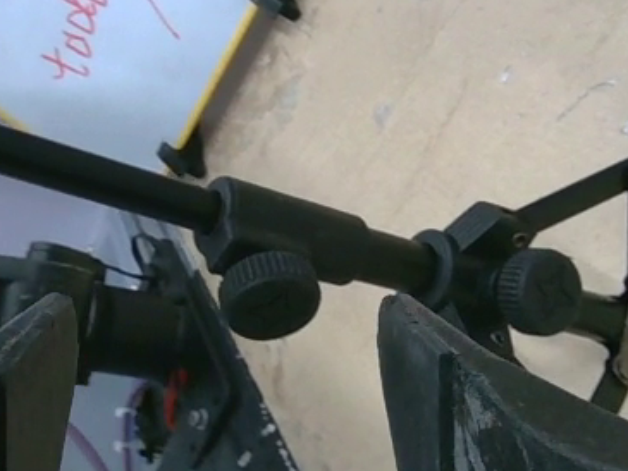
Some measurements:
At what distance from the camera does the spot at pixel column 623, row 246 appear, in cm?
About 26.9 centimetres from the camera.
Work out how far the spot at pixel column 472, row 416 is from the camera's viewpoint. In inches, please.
The camera is 3.7 inches from the spot at pixel column 472, row 416.
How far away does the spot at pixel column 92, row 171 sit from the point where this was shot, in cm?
About 15.4 centimetres.
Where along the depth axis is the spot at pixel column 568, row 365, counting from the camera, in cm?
Somewhere near 27.7 centimetres.
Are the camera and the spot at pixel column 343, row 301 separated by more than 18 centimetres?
Yep.
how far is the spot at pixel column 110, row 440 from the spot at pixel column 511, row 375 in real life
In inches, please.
My estimate is 22.6 inches.
